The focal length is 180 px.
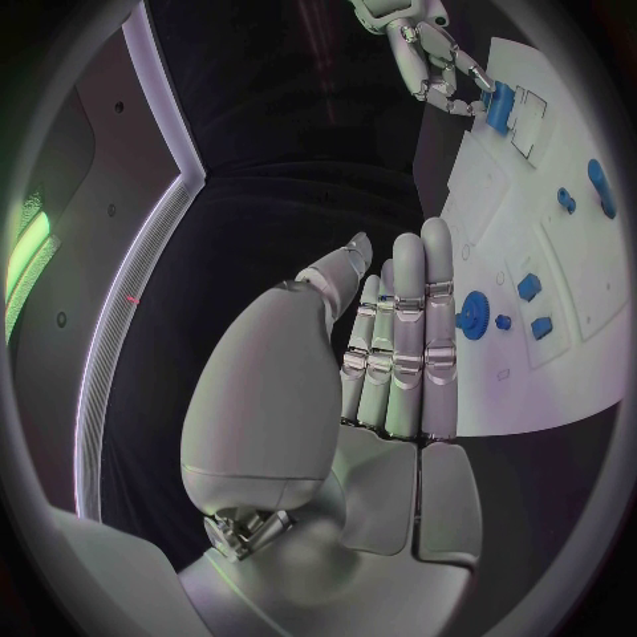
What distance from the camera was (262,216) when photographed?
0.911 meters

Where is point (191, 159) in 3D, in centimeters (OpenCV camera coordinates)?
(-117.1, -115.5, 113.8)

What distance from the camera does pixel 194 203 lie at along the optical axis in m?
1.191

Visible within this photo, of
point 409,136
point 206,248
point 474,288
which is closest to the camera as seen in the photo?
point 474,288

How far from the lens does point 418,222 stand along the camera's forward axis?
739mm

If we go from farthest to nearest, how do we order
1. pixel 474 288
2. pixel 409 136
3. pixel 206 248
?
pixel 206 248, pixel 409 136, pixel 474 288

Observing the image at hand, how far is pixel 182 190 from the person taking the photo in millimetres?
1133

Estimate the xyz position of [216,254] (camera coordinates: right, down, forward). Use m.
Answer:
(-0.585, -0.290, 0.892)

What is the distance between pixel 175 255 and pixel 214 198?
17.91 inches

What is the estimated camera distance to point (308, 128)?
86.1cm

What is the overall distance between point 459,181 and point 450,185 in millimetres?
44

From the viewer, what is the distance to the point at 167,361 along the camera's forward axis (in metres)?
0.733

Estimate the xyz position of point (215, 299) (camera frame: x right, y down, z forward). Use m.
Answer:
(-0.514, -0.075, 0.792)

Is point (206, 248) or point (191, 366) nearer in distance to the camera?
point (191, 366)

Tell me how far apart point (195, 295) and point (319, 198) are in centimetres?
78.5

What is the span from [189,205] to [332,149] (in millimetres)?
1257

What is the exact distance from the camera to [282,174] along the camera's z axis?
103.9 centimetres

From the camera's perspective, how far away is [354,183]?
0.869 metres

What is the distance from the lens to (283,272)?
0.762 m

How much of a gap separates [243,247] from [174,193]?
101.2 cm

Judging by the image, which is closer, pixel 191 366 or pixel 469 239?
pixel 469 239

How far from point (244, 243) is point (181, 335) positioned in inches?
20.30

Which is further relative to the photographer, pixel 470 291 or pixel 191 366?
pixel 191 366
